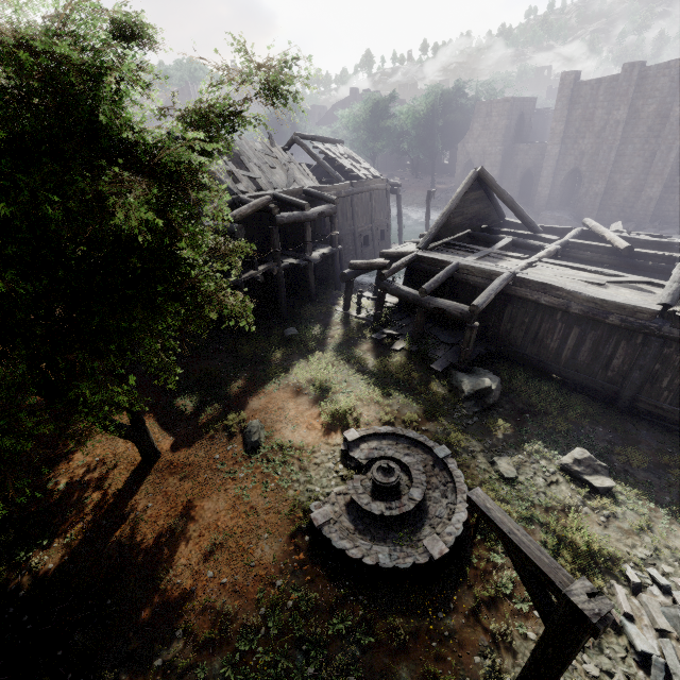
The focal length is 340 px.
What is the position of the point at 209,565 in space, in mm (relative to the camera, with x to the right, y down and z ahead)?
(-3012, 5224, 7867)

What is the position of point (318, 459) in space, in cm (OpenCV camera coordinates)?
(-66, 364, 1034)

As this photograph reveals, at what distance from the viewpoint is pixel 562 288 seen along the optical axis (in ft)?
39.3

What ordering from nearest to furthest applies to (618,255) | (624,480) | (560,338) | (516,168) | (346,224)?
(624,480) → (560,338) → (618,255) → (346,224) → (516,168)

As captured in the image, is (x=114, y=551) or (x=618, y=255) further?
(x=618, y=255)

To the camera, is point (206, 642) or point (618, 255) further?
point (618, 255)

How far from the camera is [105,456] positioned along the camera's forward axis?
34.8 ft

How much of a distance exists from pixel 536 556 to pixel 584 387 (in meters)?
11.3

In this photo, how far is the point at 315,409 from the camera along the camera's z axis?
40.0 feet

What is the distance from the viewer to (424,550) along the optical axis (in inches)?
297

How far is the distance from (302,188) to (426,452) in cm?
1621

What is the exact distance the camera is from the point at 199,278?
22.2 feet

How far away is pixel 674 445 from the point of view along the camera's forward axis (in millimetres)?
10336

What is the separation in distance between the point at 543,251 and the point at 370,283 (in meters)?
12.4

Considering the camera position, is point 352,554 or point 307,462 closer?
point 352,554

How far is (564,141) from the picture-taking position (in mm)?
34219

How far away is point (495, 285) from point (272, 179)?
14.1 meters

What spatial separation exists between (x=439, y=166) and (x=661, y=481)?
61.9m

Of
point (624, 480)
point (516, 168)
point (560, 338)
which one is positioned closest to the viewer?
point (624, 480)

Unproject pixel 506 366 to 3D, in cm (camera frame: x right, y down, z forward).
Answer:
(666, 104, 1362)

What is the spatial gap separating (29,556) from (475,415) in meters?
12.8

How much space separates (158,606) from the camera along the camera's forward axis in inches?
285

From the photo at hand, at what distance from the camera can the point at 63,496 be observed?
941 centimetres
